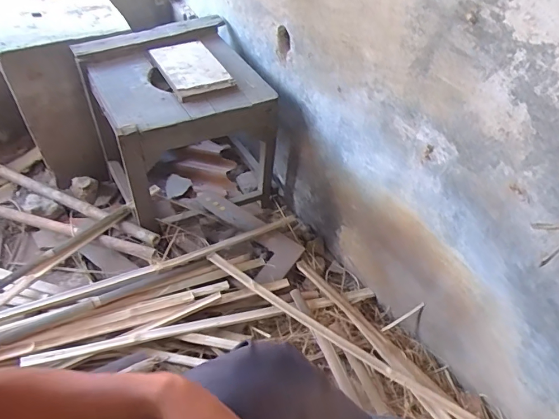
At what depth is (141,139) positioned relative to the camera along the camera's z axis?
0.984m

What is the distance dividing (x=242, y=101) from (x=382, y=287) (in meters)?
0.614

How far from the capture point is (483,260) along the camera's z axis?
2.610ft

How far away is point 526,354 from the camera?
77.9cm

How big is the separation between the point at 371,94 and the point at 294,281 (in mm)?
554

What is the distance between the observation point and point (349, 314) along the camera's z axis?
43.23 inches

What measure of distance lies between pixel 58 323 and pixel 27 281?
16.1cm

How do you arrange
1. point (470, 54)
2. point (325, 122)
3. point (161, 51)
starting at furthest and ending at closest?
point (161, 51) > point (325, 122) > point (470, 54)

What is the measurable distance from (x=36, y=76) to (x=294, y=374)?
1180mm

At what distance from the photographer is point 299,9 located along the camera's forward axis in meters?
1.009

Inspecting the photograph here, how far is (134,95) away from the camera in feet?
3.541

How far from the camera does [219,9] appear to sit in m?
1.360

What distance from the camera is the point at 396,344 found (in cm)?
101.4

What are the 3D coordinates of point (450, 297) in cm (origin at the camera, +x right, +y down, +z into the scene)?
(37.1, 19.1, 91.5)

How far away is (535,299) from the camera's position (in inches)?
29.04

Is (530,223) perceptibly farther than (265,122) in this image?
No

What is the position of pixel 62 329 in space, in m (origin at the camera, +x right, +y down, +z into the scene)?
(-0.505, 0.280, 0.984)

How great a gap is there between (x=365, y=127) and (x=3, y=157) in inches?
49.59

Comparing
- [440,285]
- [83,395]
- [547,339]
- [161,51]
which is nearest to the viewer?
[83,395]

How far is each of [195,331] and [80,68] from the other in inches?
30.09

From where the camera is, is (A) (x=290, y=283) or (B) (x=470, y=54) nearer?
(B) (x=470, y=54)

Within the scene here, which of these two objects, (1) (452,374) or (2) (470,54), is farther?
(1) (452,374)

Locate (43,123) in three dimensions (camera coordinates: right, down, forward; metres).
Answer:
(-0.747, -0.274, 1.341)
